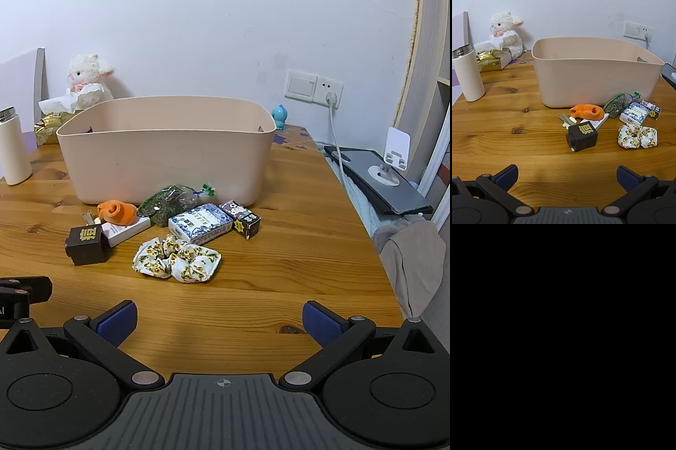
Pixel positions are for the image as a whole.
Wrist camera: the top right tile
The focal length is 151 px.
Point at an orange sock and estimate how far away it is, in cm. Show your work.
Pixel: (586, 112)
Edge pixels: (570, 108), (604, 114)
Size in pixels = sqrt((604 - 570)**2 + (114 - 108)**2) = 35 px
Physical size ~ 6.7 cm
Depth = focal length * physical size / size in pixels = 151 * 6.7 / 35 = 28.9 cm
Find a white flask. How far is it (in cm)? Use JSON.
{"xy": [466, 75], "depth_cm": 30.1}
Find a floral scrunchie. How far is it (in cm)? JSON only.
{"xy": [637, 137], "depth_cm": 25.4}
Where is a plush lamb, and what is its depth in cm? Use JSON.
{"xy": [507, 31], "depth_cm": 49.0}
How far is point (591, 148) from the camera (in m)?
0.257
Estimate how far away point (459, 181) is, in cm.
7.4
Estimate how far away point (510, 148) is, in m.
0.255
